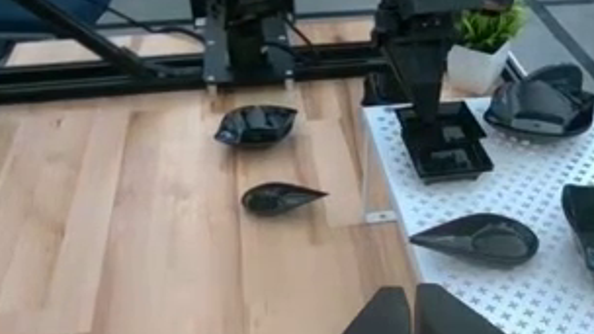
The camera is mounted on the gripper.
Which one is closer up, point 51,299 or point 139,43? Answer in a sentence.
The nearer to the camera, of point 51,299 and point 139,43, is point 51,299.
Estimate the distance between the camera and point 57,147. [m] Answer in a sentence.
In this image, the depth of point 57,147 is roughly 0.808 m.
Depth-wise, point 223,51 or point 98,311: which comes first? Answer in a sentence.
From the camera's viewpoint, the closer of point 223,51 and point 98,311 is point 98,311.
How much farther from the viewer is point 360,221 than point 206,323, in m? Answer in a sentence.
How much farther point 360,221 is than point 206,323 from the camera: 0.096 m.
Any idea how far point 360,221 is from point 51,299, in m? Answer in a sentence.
Measured in 3D, the distance from point 360,221 to point 51,299 is 0.314 m.
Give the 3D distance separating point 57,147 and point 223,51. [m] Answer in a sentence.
As the crow flies, point 57,147 to point 223,51 is 0.259 m.
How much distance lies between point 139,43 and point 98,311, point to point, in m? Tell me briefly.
Straight-line distance, point 139,43 to point 98,311: 0.512 m.
